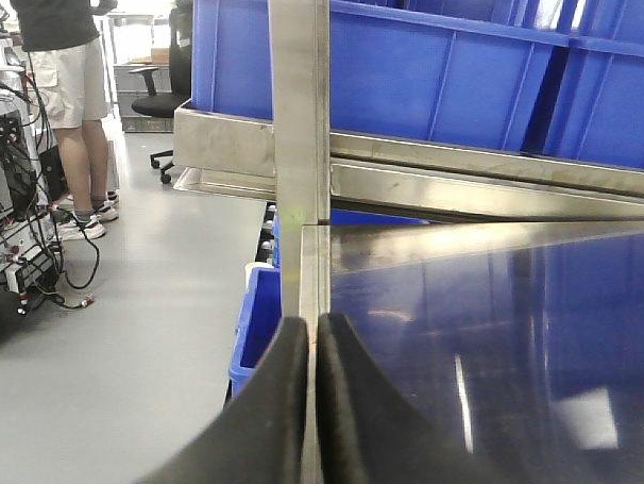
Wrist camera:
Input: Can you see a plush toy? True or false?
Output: false
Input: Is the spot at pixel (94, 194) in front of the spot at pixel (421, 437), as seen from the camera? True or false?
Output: false
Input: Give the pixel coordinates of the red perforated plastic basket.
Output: not visible
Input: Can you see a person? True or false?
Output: true
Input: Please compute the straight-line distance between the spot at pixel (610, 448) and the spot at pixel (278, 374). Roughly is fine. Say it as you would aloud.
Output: thirty centimetres
